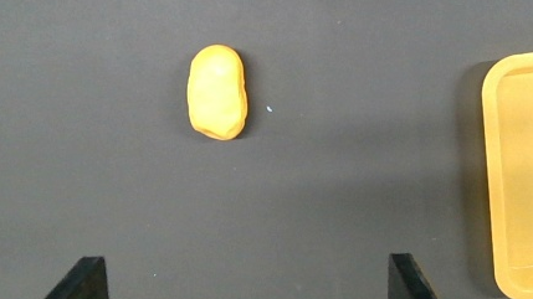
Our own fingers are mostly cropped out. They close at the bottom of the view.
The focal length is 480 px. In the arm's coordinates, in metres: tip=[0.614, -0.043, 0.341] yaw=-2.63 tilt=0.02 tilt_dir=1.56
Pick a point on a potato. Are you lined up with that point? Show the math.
Potato: pixel (216, 93)
Where the gripper would land: (274, 128)
Error right in the picture: about -0.051 m
Error up in the picture: about 0.041 m
Picture right, in the arm's axes = (cos(yaw), sin(yaw)) = (cos(-2.63), sin(-2.63)) = (-0.872, -0.490)
Picture up, in the arm's axes = (-sin(yaw), cos(yaw)) = (0.490, -0.872)
Move = error right * picture right + error up * picture up = -0.051 * (-0.872, -0.490) + 0.041 * (0.490, -0.872) = (0.065, -0.011) m
Target = tip + move = (0.614, -0.043) + (0.065, -0.011) = (0.679, -0.054) m
Distance to move = sqrt(0.065^2 + (-0.011)^2) = 0.066 m
Lined up (within 0.02 m)? 0.066 >= 0.02, so no
